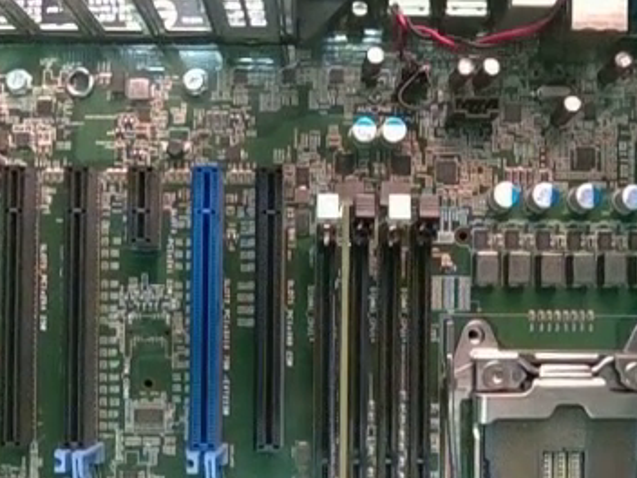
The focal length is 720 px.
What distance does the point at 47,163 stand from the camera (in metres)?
0.24

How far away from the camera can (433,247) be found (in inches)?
9.26

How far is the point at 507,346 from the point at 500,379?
1.2cm

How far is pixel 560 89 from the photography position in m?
0.24

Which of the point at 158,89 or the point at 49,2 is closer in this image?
the point at 49,2

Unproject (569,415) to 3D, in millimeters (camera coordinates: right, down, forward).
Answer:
(81, 57, 228)

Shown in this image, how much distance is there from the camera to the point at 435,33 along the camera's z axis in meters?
0.23

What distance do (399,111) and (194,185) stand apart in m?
0.07

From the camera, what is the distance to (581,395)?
0.22m

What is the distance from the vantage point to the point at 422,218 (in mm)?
219

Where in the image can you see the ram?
(344, 381)

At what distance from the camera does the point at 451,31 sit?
0.24 meters

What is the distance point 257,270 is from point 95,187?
0.06 m

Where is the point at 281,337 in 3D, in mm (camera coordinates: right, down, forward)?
(-12, 32, 230)

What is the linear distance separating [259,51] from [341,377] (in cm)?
11.1

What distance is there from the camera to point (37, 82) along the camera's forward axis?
0.24 metres

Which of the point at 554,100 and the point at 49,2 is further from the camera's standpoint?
the point at 554,100

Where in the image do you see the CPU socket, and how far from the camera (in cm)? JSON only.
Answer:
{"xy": [563, 473], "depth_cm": 22.7}
